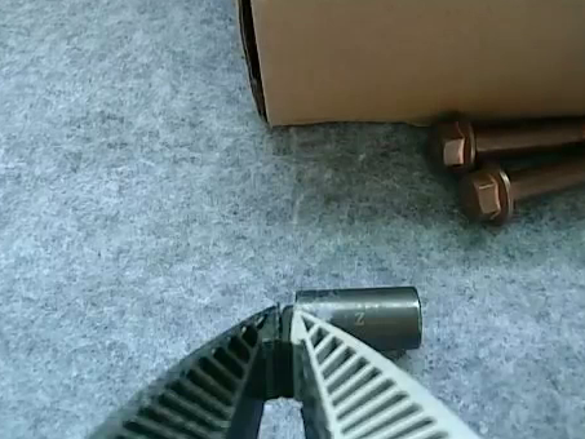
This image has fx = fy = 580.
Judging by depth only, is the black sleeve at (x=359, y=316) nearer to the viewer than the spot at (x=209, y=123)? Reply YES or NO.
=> YES.
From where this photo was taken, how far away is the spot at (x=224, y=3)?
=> 218 millimeters.
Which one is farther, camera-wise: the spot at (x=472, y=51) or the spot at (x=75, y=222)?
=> The spot at (x=75, y=222).
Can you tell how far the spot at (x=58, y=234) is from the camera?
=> 184 millimeters.
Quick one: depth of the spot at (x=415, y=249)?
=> 177 millimeters.
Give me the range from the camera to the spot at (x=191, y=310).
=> 173 millimeters.
